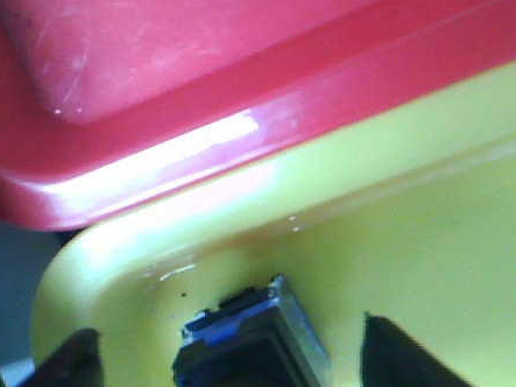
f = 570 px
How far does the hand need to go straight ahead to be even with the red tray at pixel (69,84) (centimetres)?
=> 5.6 cm
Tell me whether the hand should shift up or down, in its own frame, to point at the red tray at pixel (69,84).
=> up
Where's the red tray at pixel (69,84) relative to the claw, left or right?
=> left
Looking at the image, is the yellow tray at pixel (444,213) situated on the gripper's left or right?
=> right
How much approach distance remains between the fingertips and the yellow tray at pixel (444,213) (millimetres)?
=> 39 mm
